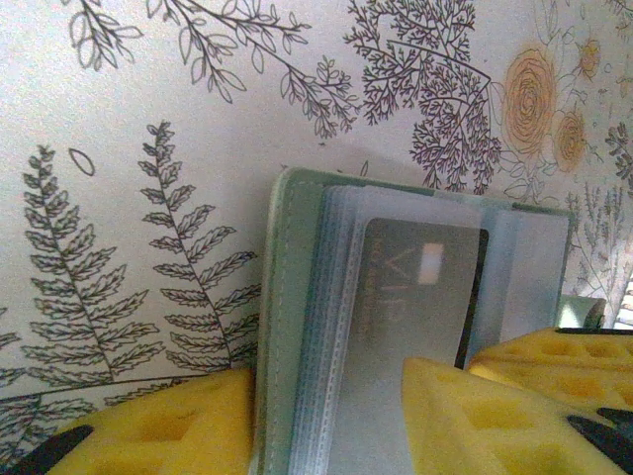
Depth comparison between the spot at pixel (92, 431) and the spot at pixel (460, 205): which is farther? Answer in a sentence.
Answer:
The spot at pixel (460, 205) is deeper.
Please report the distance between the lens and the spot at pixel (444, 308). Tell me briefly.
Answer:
Roughly 0.117 metres from the viewpoint.
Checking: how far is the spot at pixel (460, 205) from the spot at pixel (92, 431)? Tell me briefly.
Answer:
About 0.102 metres, straight-line.
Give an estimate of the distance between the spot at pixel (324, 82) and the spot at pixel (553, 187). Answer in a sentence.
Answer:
I get 0.132 metres.
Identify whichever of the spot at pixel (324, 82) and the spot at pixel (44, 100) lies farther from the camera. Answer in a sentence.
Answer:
It would be the spot at pixel (324, 82).
